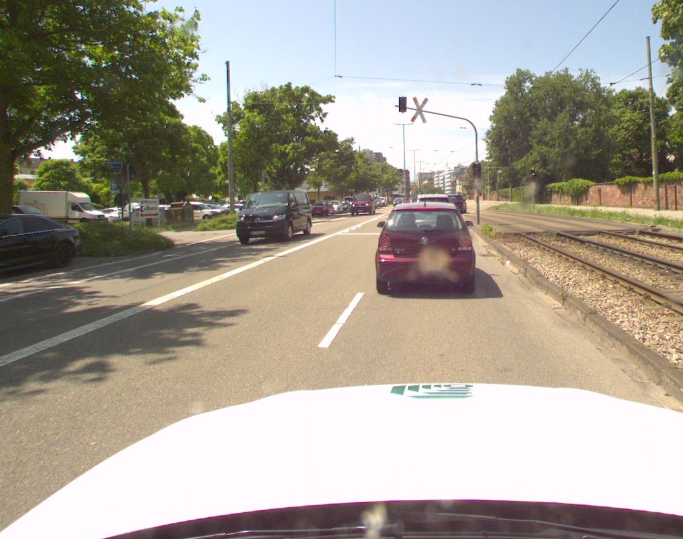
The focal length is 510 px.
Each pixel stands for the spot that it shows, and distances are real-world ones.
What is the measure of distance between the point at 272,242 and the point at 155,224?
2204cm

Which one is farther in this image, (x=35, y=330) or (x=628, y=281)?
(x=628, y=281)

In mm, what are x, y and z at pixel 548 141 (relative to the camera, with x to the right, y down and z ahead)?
(26147, -15750, 59163)

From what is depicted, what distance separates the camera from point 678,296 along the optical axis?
22.7 feet

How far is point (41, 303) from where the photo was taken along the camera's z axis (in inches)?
354

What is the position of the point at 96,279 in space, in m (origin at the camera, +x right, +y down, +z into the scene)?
(-5.09, 0.11, 12.02)

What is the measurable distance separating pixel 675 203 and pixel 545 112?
36.5 m

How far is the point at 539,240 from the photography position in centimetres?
1509

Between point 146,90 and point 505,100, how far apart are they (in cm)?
5680

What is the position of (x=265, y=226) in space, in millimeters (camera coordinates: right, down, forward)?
(-2668, -1648, 19319)

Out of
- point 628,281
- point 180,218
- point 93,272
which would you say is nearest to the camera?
point 628,281

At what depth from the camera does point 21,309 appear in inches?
340

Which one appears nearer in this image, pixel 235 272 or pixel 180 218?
pixel 235 272

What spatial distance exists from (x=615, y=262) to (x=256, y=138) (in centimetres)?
2997

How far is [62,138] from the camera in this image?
19240 millimetres

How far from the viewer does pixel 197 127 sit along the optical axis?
256ft

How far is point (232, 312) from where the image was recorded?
7.37 metres

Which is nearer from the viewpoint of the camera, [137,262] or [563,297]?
[563,297]

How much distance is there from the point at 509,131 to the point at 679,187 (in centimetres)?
3804

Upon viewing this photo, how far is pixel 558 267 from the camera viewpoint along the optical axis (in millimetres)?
10242

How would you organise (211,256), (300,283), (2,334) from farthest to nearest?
1. (211,256)
2. (300,283)
3. (2,334)

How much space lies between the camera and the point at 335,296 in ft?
26.7

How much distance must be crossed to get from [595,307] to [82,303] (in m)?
7.56
